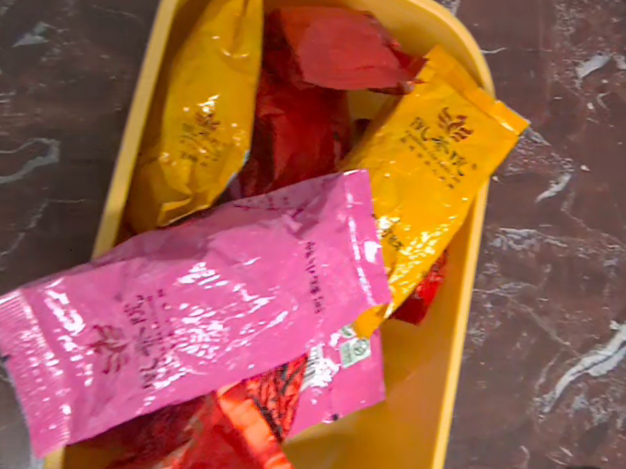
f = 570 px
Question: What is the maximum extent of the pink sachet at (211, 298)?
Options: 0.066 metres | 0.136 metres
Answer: 0.136 metres

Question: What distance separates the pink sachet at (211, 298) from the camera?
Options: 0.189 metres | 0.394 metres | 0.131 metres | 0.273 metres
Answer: 0.189 metres

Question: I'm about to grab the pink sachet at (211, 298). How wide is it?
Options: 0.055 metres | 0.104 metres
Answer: 0.055 metres

